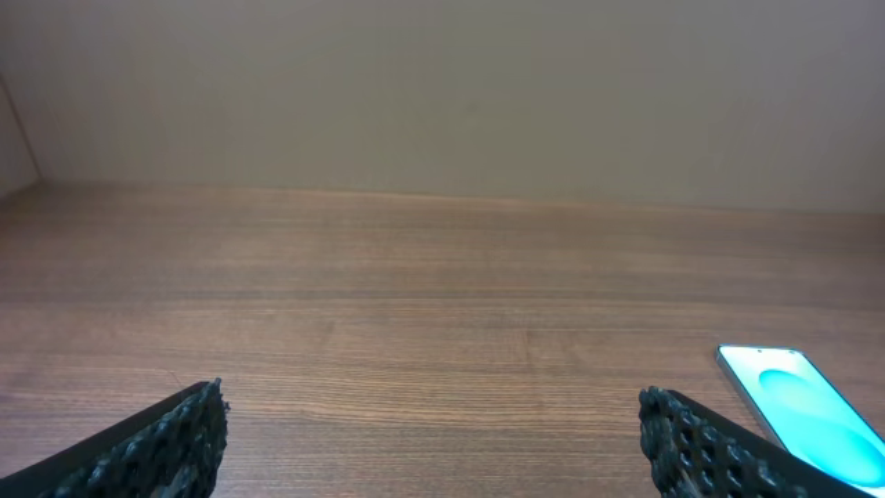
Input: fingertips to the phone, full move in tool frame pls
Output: 25.7 centimeters to the right, 17.0 centimeters down, 15.9 centimeters forward
